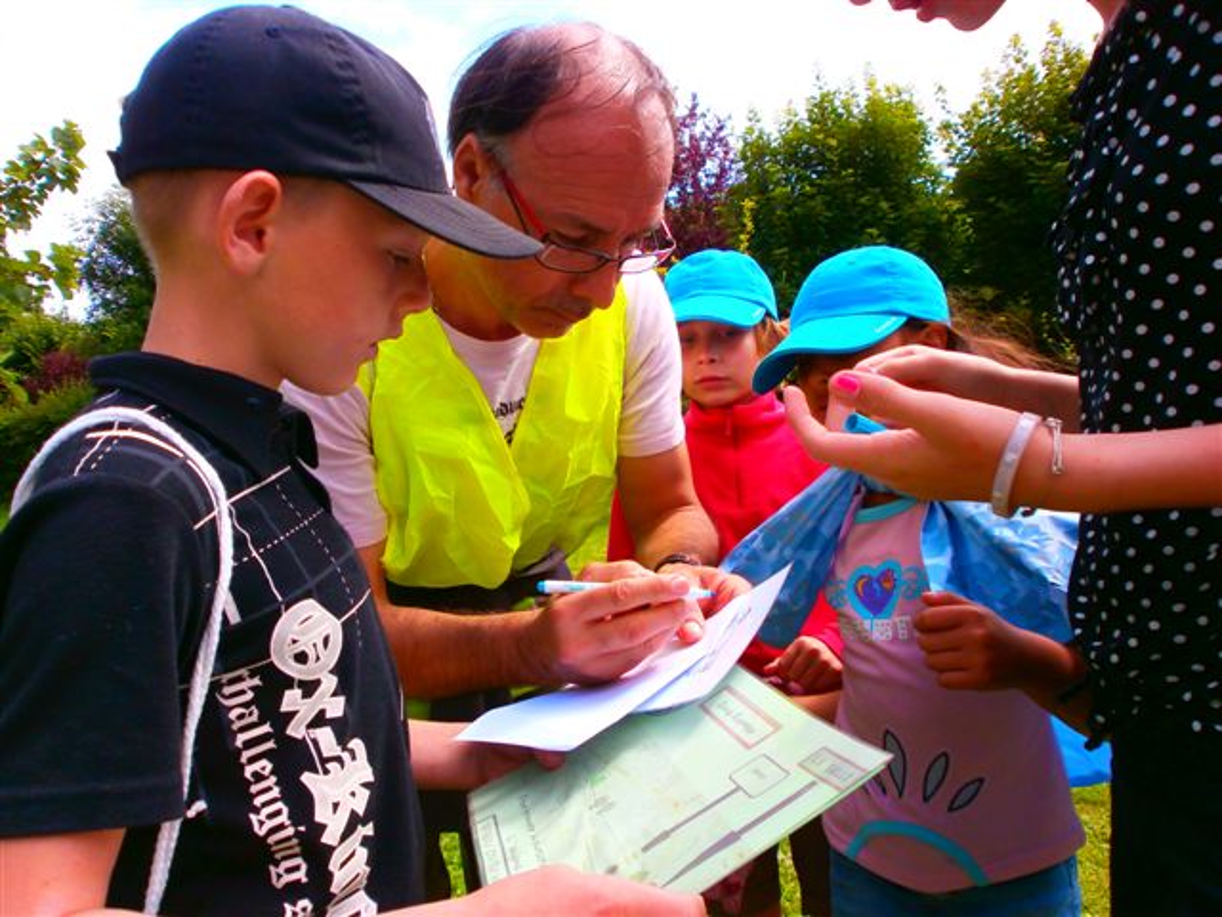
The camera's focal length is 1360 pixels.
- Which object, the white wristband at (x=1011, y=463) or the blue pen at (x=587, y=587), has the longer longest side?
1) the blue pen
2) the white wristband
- 1
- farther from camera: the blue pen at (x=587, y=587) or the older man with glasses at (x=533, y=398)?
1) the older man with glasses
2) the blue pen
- 1
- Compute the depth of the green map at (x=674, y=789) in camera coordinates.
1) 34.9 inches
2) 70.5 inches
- 1
